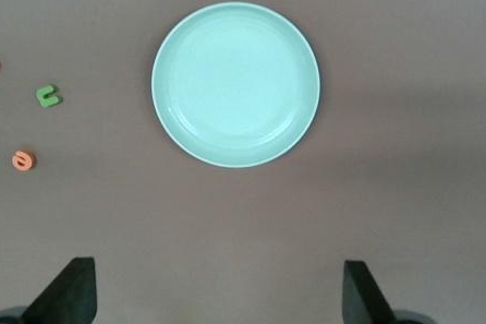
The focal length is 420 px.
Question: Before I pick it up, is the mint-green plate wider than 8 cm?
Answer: yes

